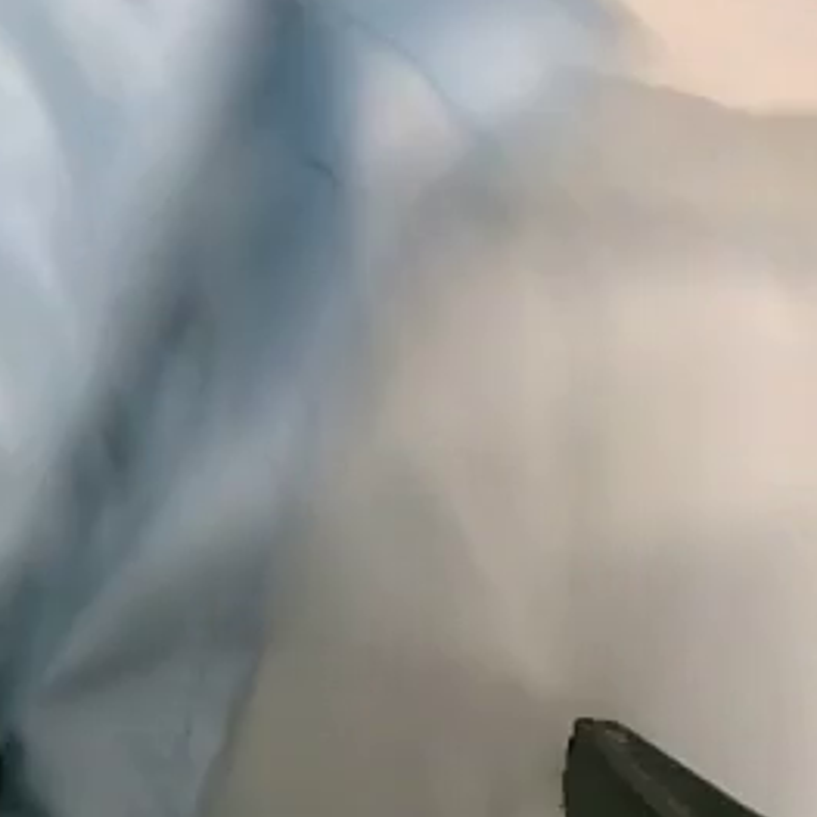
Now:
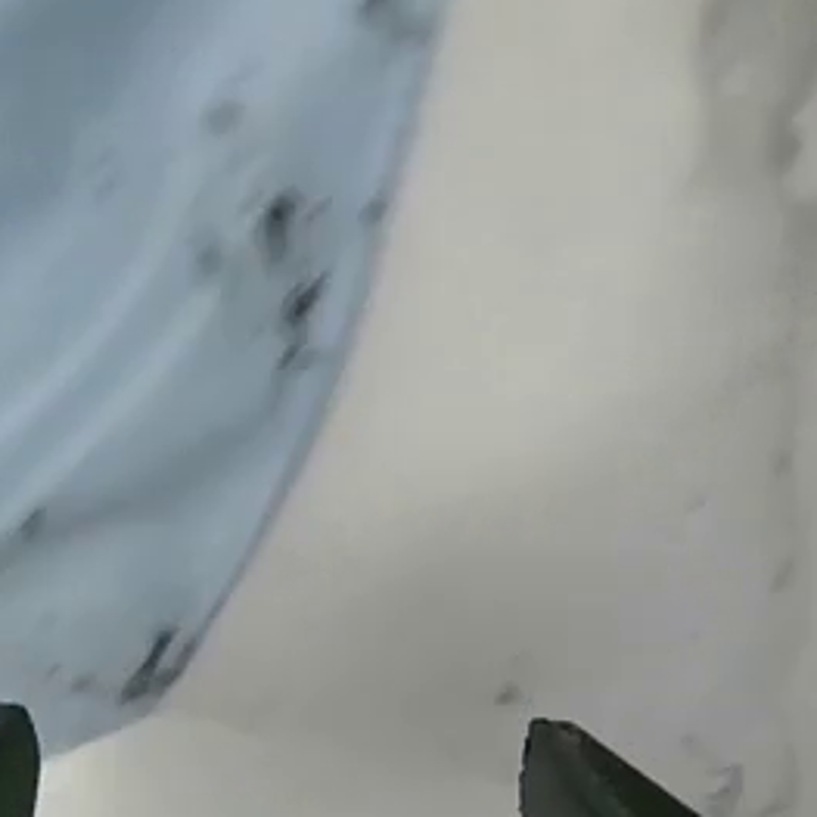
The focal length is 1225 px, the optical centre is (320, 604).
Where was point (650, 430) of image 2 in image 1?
out of view
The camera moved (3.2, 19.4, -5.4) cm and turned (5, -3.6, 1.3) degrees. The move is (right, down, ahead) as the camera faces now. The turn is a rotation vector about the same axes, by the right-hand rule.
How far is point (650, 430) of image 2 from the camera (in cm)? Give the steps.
Match in image 1: out of view, so can't triangulate
Depth by eye ≈ 45.1 cm
